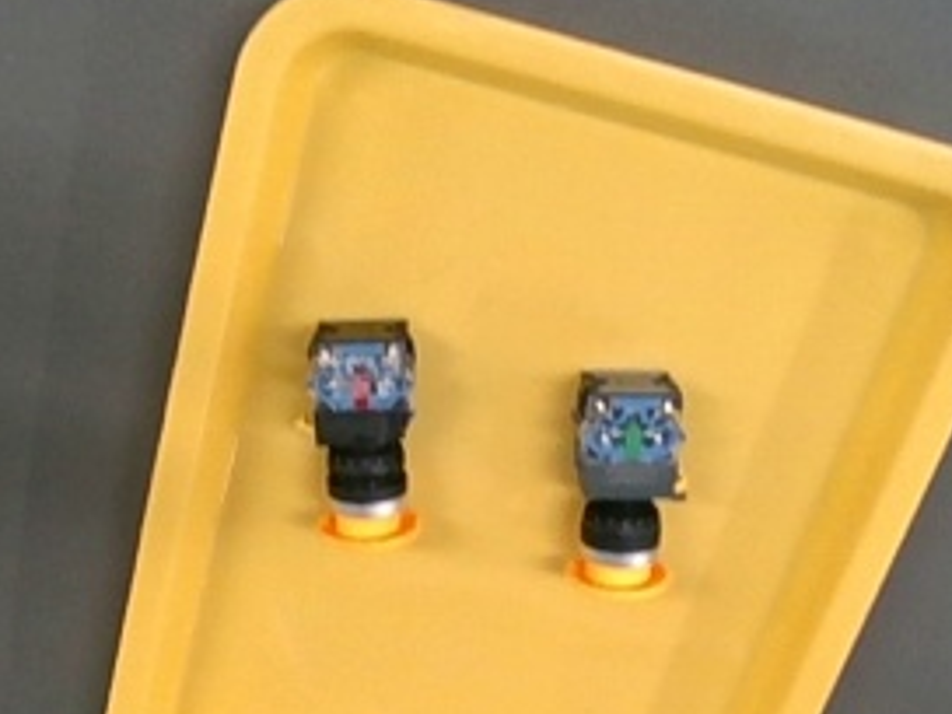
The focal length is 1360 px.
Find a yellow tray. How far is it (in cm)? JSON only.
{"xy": [435, 712], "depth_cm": 55.4}
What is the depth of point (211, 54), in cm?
45.0
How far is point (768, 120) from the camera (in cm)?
42.9
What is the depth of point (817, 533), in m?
0.509
